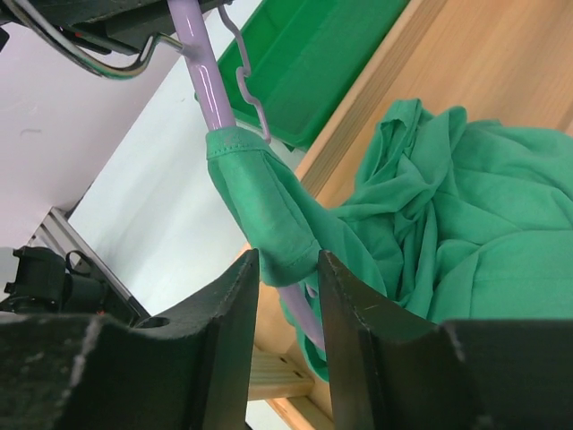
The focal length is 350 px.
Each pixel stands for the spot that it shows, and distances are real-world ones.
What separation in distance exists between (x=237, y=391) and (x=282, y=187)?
0.091m

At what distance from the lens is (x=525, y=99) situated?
370 mm

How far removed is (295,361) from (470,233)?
0.721 feet

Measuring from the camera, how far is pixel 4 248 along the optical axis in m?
0.439

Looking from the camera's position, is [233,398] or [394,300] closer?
[233,398]

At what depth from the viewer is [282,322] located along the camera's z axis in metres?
0.401

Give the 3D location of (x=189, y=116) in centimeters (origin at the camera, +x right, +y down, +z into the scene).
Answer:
(-18.7, -18.7, 64.7)

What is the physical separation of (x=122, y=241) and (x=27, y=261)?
161 mm

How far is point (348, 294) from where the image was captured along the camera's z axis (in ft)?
0.316

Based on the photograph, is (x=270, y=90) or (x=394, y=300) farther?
(x=270, y=90)

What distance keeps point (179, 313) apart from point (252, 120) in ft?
1.359

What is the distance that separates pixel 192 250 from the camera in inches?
20.35

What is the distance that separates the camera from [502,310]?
0.820 ft

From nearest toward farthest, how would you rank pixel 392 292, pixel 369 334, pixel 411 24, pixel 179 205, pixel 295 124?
1. pixel 369 334
2. pixel 392 292
3. pixel 411 24
4. pixel 295 124
5. pixel 179 205

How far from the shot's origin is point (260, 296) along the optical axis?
427 millimetres

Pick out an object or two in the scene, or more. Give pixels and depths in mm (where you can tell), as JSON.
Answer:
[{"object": "pale lavender hanger", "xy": [201, 81]}, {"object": "strap", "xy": [269, 225], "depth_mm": 147}]

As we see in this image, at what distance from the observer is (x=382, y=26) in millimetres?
428

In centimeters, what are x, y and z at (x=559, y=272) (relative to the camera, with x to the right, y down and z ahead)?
(19.1, 4.0, 24.6)
